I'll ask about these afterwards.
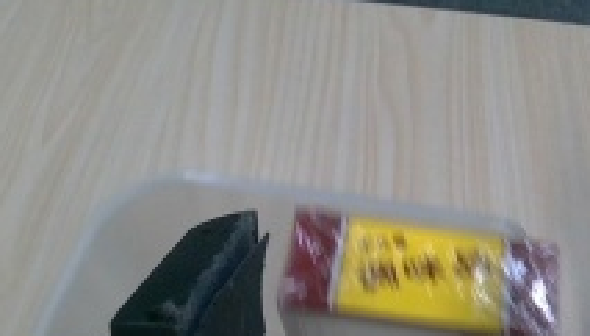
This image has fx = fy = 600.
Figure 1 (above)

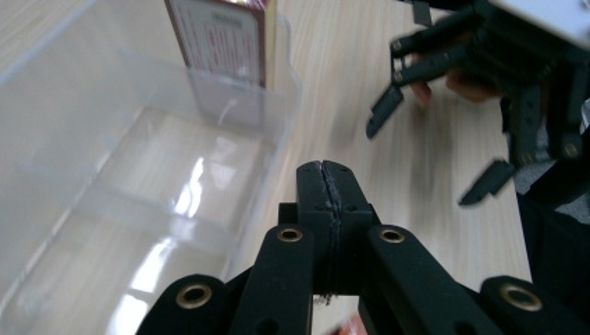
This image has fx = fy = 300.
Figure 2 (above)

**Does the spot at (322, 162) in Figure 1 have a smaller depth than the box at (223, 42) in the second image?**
no

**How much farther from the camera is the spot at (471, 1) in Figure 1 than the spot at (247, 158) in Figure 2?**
114.5 cm

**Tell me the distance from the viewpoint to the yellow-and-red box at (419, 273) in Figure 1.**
12.6 cm

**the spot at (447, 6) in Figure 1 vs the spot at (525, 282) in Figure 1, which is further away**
the spot at (447, 6) in Figure 1

